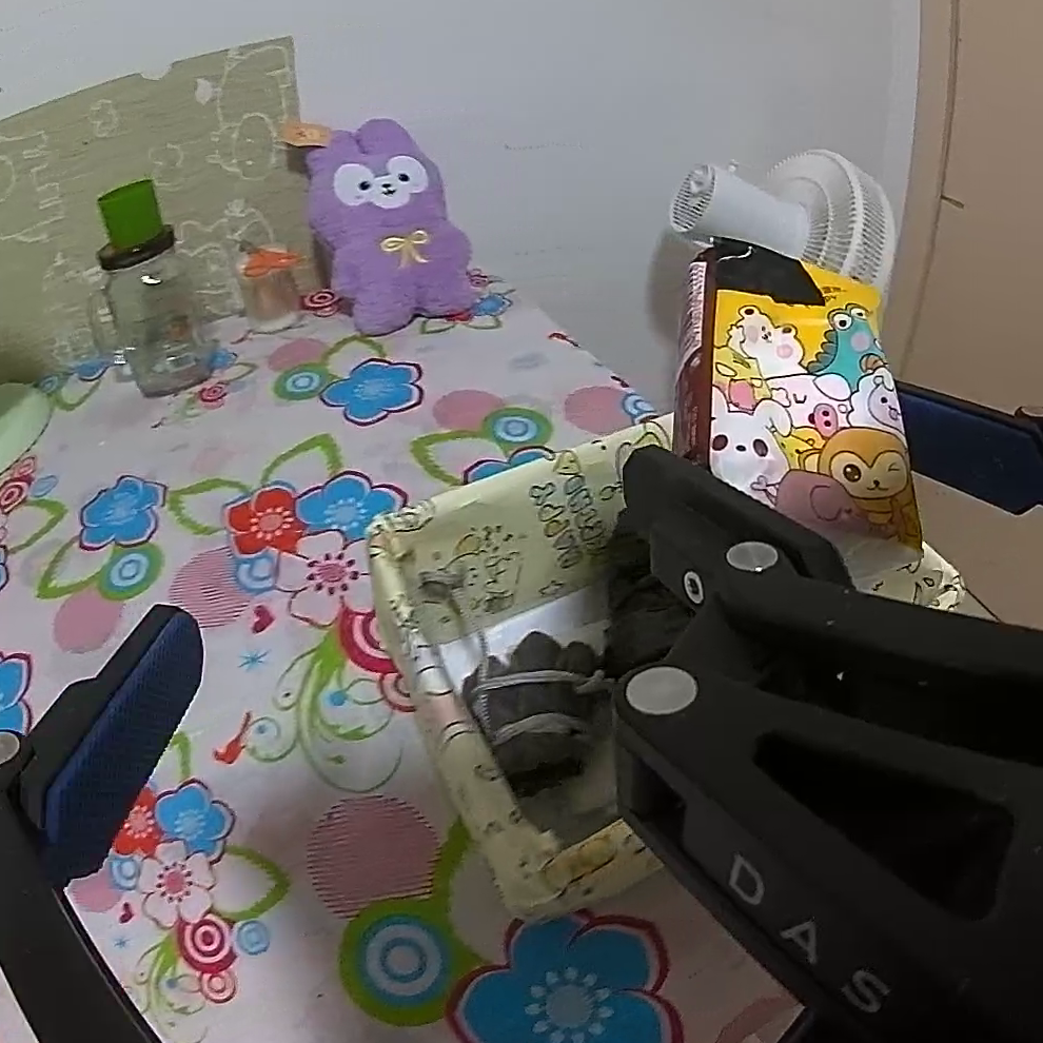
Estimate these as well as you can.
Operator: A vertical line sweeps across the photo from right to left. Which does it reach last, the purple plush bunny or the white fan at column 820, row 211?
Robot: The purple plush bunny
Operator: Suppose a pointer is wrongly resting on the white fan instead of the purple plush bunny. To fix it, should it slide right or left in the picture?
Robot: Left
